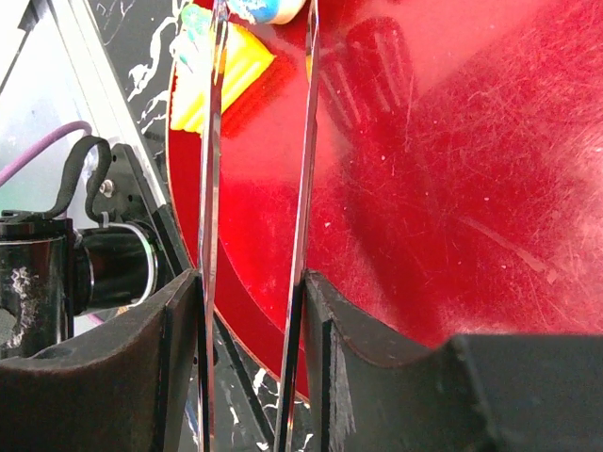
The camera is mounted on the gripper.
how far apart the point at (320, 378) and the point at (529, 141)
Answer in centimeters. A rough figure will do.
Approximately 14 cm
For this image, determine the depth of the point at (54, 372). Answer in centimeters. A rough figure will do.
Approximately 4 cm
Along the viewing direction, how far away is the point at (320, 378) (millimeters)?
Approximately 95 mm
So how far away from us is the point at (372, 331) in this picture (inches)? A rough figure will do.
Approximately 3 in
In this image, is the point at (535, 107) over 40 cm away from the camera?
No
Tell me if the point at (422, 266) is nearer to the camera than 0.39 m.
Yes
